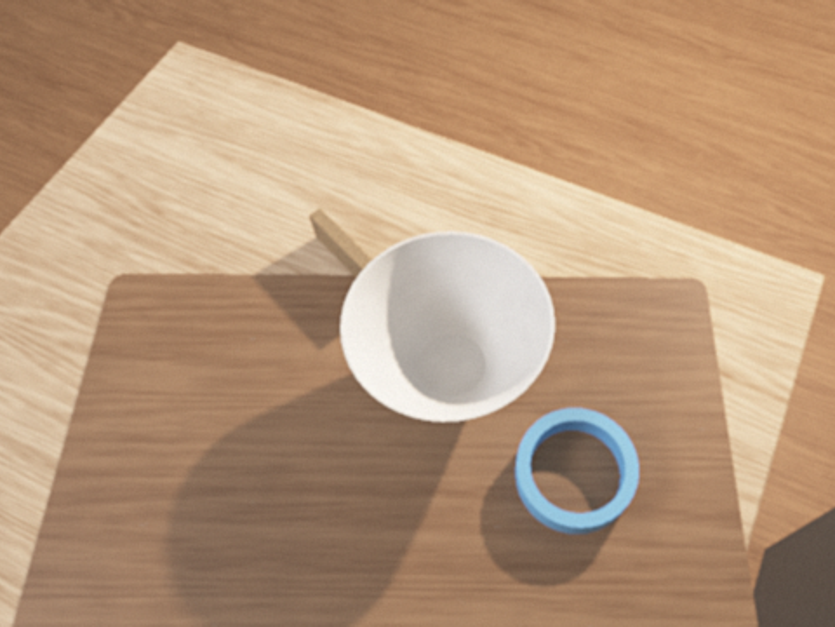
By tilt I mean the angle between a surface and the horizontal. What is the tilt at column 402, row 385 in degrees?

Roughly 57°

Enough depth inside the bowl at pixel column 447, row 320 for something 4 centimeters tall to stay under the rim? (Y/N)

Y

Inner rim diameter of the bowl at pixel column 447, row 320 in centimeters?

Roughly 16 centimeters

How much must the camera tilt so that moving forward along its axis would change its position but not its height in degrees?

Roughly 61°

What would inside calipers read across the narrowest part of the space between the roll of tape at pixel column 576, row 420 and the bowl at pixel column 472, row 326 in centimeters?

Roughly 4 centimeters

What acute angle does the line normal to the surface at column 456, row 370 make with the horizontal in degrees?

Roughly 90°

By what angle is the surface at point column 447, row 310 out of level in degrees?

Roughly 56°

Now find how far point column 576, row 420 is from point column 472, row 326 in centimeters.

Roughly 13 centimeters

